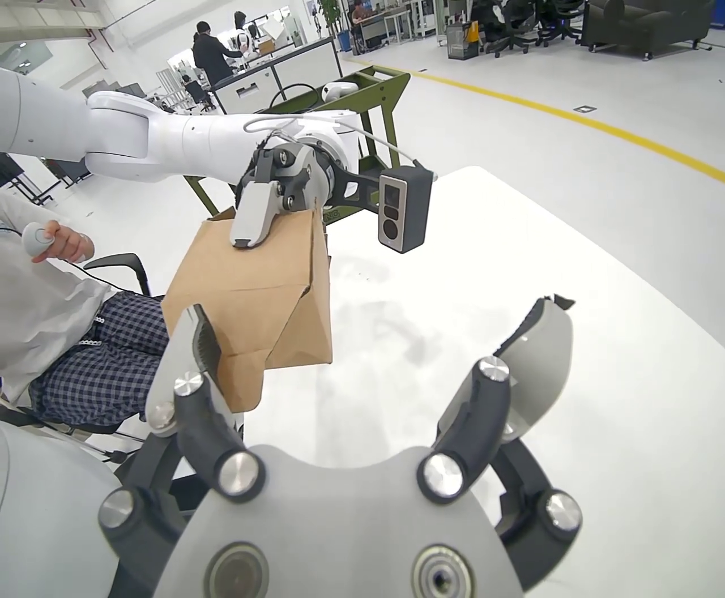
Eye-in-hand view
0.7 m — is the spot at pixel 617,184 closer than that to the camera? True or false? False.
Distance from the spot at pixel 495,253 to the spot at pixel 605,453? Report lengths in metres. Approximately 0.298 m.
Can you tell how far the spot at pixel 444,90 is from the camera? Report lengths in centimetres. Roughly 257.6 cm from the viewpoint.
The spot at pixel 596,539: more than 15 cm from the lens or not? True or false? True.
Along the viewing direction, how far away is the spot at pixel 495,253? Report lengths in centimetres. It's 44.3 cm away.
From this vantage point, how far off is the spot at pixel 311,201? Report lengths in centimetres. 22.3 cm.
